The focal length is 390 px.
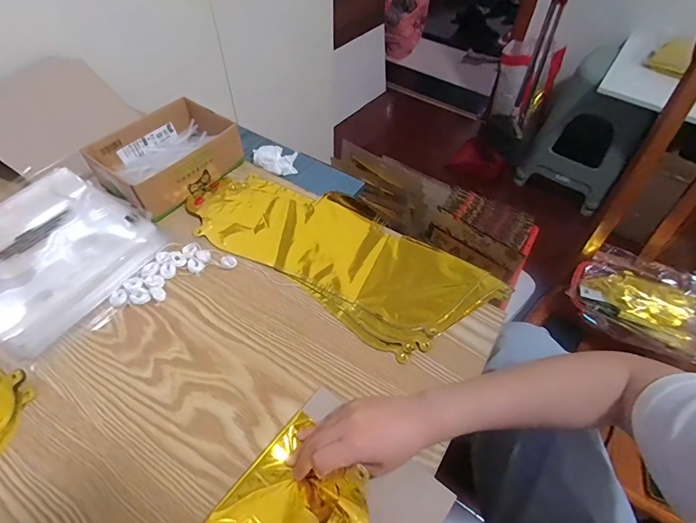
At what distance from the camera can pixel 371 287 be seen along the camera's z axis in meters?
0.50

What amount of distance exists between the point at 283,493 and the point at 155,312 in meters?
0.26

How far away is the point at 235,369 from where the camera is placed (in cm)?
43.6

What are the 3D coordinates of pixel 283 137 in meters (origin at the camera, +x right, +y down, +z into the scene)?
(-0.274, -0.524, 1.666)

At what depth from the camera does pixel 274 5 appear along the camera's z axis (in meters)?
1.33

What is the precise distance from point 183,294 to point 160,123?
12.31 inches

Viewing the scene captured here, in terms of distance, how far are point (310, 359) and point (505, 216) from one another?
676 millimetres

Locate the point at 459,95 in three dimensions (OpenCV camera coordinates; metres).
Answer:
(0.622, -0.927, 2.200)

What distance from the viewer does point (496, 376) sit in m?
0.40

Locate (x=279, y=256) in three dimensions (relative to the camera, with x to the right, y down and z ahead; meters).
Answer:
(-0.092, -0.007, 0.524)

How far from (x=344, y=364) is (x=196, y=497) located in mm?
188

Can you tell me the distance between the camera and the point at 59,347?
44.2 centimetres

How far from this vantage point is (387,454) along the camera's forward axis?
1.133 ft

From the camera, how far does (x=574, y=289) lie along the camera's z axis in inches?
34.02

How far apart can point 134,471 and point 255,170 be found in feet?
1.44

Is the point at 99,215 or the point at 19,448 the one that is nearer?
the point at 19,448

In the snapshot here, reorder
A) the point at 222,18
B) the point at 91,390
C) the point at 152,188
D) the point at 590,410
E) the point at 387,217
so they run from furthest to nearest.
the point at 222,18 > the point at 387,217 > the point at 152,188 > the point at 91,390 > the point at 590,410

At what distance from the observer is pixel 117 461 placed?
376 mm

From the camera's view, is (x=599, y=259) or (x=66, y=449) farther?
(x=599, y=259)

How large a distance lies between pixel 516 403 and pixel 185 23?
3.257 feet

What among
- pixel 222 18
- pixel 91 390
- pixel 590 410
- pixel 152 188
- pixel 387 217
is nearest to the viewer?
pixel 590 410

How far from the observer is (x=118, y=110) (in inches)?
28.95

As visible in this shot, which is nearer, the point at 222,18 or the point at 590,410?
the point at 590,410
